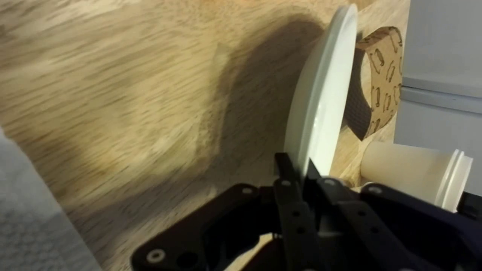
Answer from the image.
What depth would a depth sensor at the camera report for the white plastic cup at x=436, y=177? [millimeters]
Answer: Close to 338 mm.
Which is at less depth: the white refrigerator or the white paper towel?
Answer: The white paper towel, it seems.
